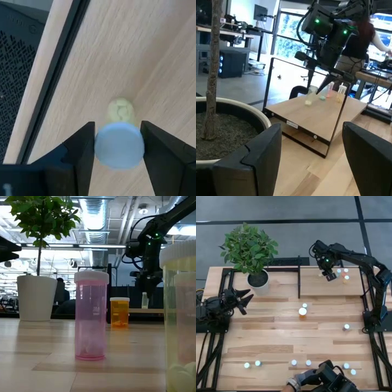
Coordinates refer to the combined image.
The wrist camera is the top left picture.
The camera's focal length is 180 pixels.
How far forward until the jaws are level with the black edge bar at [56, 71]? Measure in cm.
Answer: 5 centimeters
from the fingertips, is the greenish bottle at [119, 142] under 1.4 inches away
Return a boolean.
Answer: true
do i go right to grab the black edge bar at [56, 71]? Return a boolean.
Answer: false
